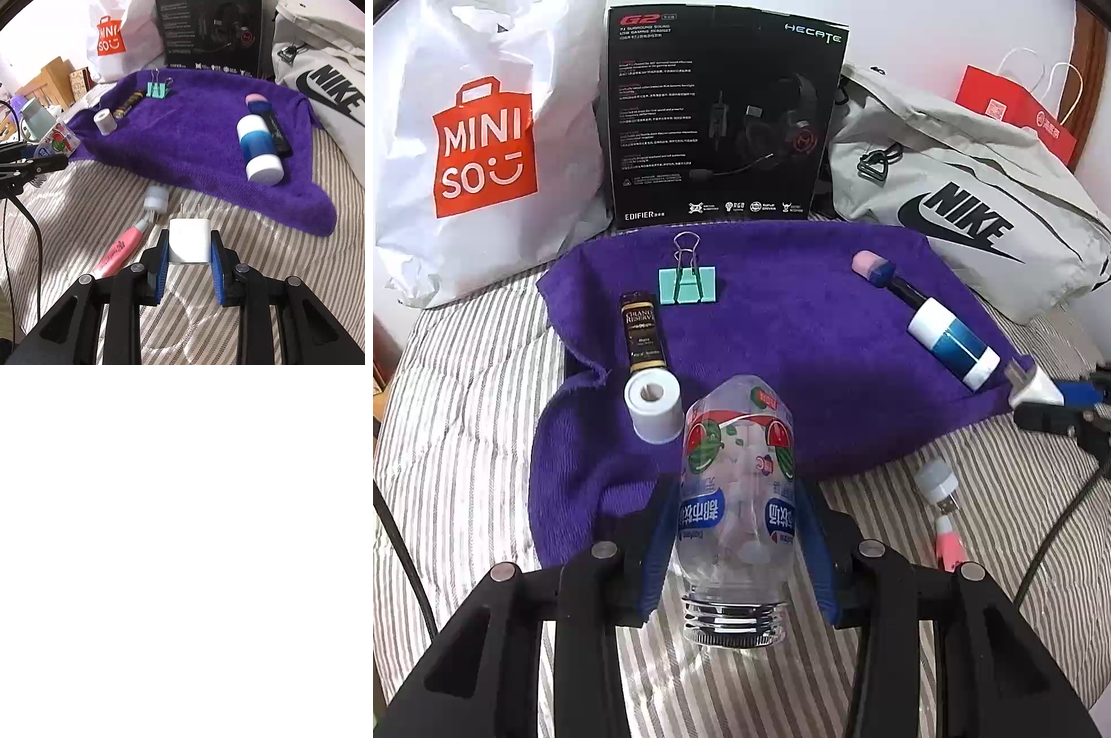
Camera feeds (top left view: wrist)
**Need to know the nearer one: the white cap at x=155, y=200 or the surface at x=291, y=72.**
white cap at x=155, y=200

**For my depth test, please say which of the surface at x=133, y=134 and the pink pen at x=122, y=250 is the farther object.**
surface at x=133, y=134

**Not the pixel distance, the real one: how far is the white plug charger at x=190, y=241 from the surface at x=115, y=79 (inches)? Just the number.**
17.9

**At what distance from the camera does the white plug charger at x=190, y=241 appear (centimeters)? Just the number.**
10.1

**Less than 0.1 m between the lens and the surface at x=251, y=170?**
No

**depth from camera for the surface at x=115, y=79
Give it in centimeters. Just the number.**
37.7

